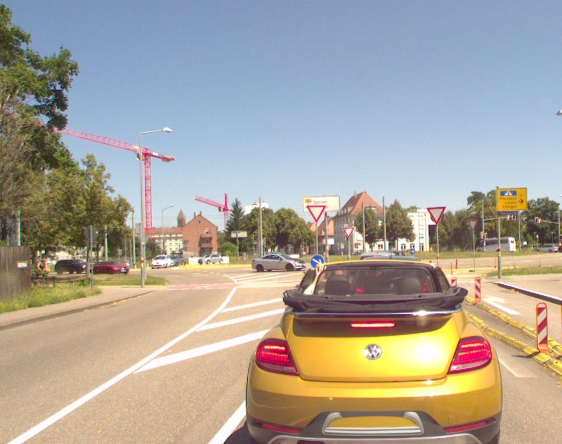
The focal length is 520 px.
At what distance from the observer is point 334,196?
84.4 ft

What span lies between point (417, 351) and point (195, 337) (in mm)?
7419

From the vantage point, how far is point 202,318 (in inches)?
524

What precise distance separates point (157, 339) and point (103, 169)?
32153 mm

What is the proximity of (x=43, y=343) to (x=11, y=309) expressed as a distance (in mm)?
7839

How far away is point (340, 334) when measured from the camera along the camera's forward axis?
11.4 feet

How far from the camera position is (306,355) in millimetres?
3449

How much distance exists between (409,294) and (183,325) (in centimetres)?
913

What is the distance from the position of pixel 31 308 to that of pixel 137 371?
12729mm

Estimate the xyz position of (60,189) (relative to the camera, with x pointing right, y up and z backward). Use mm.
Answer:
(-14485, 2092, -39720)

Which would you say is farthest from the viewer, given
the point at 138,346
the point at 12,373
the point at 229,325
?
the point at 229,325

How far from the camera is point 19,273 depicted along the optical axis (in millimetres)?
19765

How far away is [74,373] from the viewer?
7.62 metres

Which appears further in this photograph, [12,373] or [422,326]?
[12,373]

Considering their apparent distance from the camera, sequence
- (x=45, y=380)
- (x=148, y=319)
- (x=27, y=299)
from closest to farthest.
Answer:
(x=45, y=380)
(x=148, y=319)
(x=27, y=299)

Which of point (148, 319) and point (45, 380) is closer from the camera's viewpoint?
point (45, 380)

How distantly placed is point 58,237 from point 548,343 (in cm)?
4214

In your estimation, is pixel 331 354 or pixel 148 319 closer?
pixel 331 354

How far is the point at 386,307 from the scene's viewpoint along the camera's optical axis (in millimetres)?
3633

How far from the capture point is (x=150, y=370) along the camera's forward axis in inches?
290

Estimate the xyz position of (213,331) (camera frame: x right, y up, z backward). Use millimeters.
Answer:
(-1220, -2187, -10850)

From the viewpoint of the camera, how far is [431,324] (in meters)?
3.42

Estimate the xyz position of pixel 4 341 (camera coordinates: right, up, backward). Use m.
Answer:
(-5.44, -2.44, -11.85)
